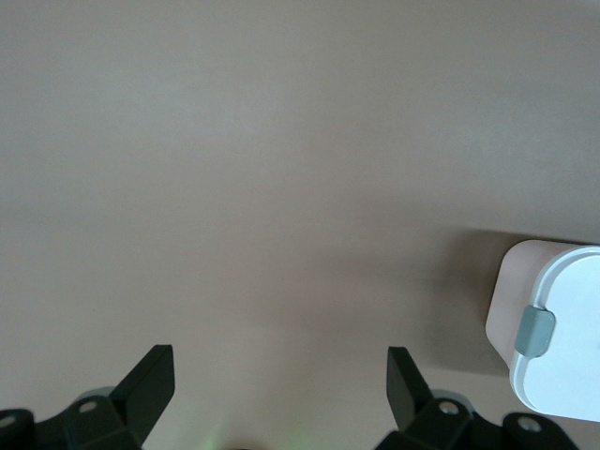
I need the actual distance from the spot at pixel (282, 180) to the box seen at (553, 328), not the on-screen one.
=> Best guess: 41.7 centimeters.
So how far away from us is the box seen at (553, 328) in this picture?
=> It's roughly 45.3 centimeters from the lens.
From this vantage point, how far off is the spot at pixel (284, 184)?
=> It's roughly 56.9 centimeters from the lens.
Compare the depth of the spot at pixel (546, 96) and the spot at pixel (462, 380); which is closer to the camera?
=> It's the spot at pixel (546, 96).
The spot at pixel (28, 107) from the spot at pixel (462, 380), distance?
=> It comes to 83.7 centimeters.
